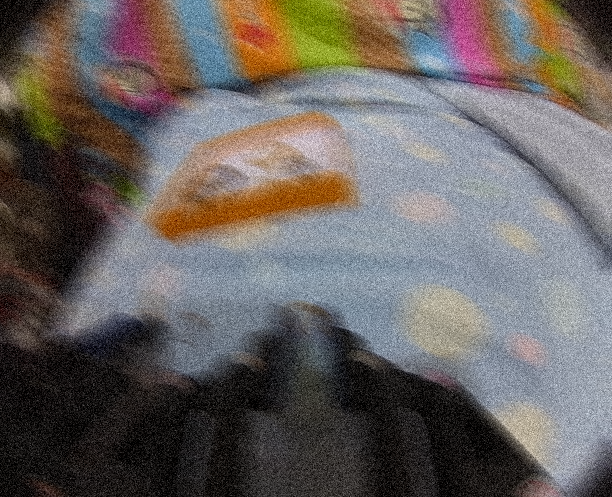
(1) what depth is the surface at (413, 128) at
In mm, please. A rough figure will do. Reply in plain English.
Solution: 293 millimetres, roughly.
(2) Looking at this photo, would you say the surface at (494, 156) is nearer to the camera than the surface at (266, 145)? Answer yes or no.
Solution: yes
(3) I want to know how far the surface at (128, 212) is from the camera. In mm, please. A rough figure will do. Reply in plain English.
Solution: Somewhere near 342 millimetres.
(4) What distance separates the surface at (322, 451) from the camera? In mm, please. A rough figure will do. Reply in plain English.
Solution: Its depth is about 85 millimetres.
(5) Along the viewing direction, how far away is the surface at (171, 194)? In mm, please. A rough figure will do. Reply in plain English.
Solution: It's about 251 millimetres away.
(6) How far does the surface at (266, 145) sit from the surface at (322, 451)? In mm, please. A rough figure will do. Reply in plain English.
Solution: 384 millimetres
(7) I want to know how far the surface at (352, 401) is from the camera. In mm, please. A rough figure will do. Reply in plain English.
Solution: About 64 millimetres.
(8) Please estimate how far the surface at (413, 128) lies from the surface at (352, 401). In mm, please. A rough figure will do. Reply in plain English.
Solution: It comes to 362 millimetres.
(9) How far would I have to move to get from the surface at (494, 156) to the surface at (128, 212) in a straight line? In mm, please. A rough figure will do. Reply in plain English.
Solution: It comes to 584 millimetres.
